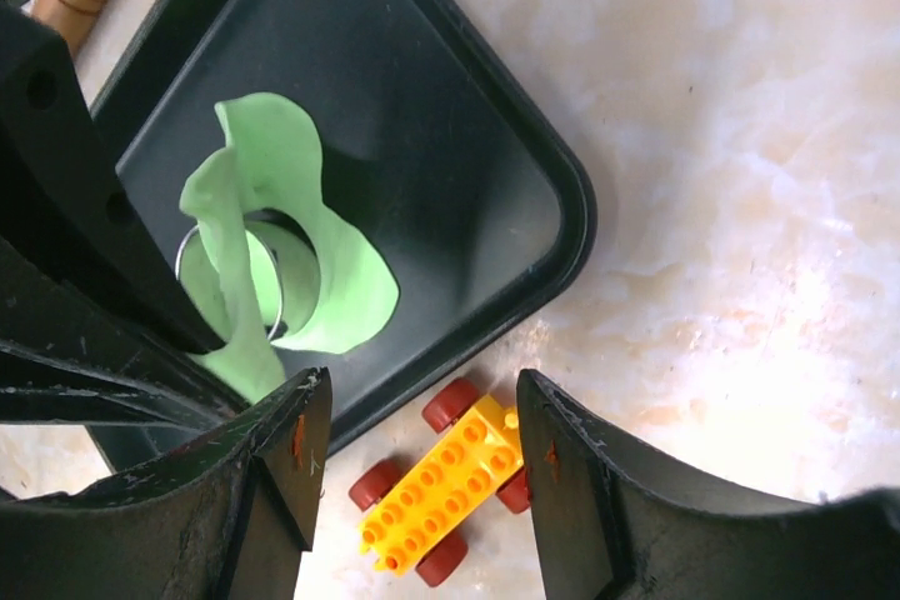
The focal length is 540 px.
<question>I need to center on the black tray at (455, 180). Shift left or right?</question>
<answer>right</answer>
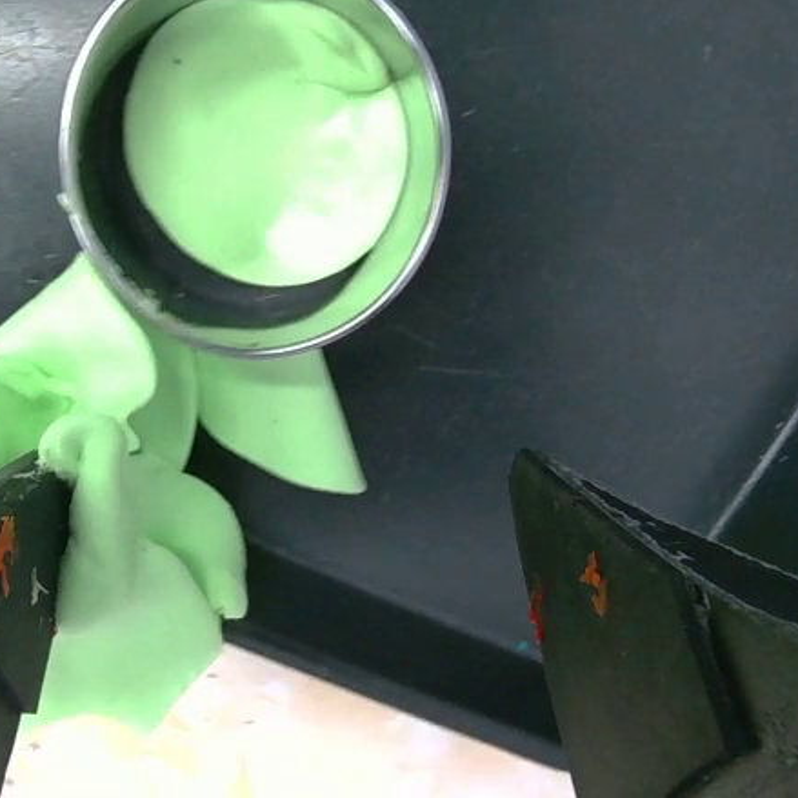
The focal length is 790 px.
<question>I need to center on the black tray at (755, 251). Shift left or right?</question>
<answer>right</answer>
